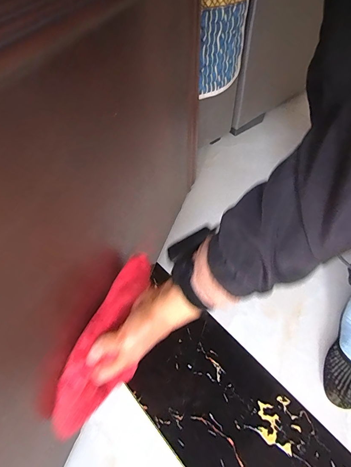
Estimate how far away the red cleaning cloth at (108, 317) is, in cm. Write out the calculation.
Edge pixels: (151, 271), (53, 430)
Real span ≈ 25.7 cm
Span in pixels = √((151 − 53)² + (430 − 271)²) = 187 px
Focal length ≈ 300 px
Depth = focal length × real span ÷ span in pixels = 300 × 25.7 ÷ 187 = 41.2 cm
